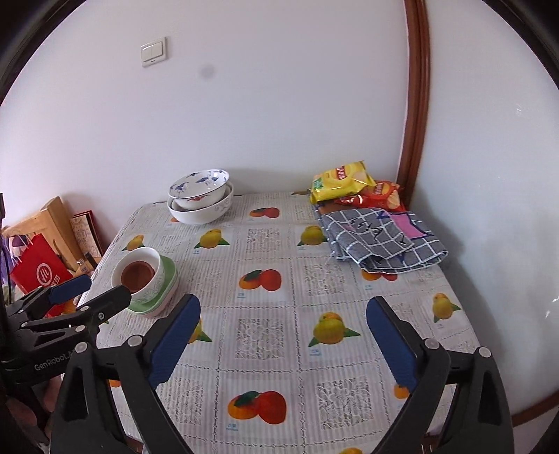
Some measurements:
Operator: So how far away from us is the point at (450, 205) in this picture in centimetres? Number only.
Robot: 48.7
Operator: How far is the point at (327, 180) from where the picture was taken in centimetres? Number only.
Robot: 58.3
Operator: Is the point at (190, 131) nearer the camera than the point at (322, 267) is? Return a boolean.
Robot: False
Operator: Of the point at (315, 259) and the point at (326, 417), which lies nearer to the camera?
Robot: point at (326, 417)
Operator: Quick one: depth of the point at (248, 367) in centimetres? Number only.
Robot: 28.2
